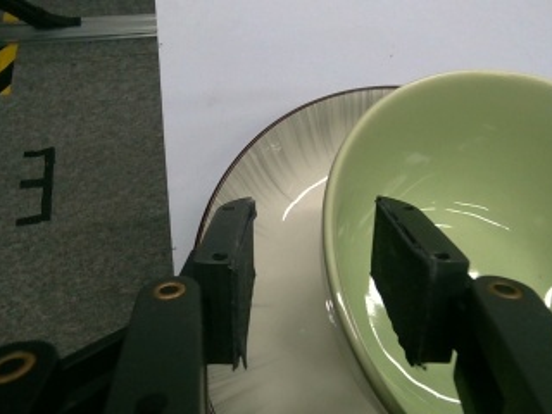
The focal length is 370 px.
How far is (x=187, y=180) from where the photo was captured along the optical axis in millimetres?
169

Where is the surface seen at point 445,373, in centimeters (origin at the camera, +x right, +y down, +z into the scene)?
(6.0, 5.9, 13.2)

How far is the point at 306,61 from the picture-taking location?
0.694 feet

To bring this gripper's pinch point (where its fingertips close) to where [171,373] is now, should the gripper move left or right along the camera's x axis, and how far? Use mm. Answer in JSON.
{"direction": "left", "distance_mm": 24}

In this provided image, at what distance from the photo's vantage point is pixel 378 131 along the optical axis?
112mm

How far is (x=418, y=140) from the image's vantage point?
0.419 feet

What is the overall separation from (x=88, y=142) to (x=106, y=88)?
0.520 ft

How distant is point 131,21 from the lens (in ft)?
3.286

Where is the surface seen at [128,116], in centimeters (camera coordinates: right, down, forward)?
(-33.9, -20.8, 85.4)

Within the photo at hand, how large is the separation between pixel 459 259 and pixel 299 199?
0.319 feet

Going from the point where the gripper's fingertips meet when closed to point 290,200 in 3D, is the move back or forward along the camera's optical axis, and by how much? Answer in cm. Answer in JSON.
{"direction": "forward", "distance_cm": 4.7}

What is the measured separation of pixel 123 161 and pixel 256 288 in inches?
29.23

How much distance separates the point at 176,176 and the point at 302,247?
0.066 metres

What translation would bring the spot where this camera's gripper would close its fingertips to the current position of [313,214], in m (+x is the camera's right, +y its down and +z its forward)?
(0.006, -0.003, 0.049)

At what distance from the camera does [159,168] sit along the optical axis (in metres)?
0.798

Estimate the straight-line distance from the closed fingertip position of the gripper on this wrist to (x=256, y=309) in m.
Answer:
0.045

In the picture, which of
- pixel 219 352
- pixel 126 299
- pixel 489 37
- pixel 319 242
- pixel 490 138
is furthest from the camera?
pixel 126 299

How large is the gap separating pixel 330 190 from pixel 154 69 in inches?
37.67

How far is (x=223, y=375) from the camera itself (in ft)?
0.414

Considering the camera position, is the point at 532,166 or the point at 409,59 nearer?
the point at 532,166

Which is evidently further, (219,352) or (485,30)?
(485,30)

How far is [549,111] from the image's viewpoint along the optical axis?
0.120m

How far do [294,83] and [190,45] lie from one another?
63 millimetres

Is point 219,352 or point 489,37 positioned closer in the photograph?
point 219,352

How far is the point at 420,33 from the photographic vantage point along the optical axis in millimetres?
232

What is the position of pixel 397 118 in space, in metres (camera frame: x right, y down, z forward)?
(0.037, -0.027, 0.114)

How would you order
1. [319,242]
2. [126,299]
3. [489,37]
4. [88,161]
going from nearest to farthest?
[319,242] < [489,37] < [126,299] < [88,161]
